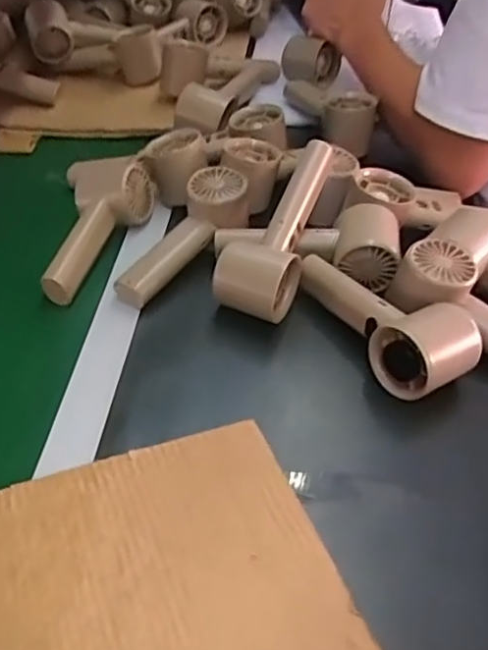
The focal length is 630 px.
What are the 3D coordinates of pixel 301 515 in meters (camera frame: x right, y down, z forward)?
(0.036, 0.121, 0.395)

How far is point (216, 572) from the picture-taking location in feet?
1.190

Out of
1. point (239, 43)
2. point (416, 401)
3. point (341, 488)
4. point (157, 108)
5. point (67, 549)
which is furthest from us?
point (239, 43)

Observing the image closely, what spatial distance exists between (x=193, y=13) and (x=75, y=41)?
0.611ft

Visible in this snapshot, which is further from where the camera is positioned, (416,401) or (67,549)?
(416,401)

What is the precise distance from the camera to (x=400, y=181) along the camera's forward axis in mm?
596

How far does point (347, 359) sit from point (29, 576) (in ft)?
0.912

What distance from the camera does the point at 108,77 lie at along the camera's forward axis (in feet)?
2.684

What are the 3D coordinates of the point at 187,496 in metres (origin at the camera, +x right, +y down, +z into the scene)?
(-0.037, 0.110, 0.398)

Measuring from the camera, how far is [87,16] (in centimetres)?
86.5

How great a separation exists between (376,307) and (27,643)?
0.331 meters

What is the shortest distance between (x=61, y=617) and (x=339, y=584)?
16.1 cm

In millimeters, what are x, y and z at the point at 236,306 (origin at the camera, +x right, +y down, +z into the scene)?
(-7, -14, 524)

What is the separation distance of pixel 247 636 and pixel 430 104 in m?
0.476

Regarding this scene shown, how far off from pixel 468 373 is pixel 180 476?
23.4cm

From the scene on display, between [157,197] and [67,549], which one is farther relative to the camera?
[157,197]

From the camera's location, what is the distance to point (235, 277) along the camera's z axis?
1.684ft

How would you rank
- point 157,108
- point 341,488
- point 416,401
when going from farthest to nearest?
point 157,108, point 416,401, point 341,488

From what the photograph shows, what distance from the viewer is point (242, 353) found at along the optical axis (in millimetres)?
503

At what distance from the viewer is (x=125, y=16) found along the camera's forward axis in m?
0.886

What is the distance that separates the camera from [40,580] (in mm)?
350

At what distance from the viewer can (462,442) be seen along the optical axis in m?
0.448

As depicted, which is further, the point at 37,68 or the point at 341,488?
the point at 37,68
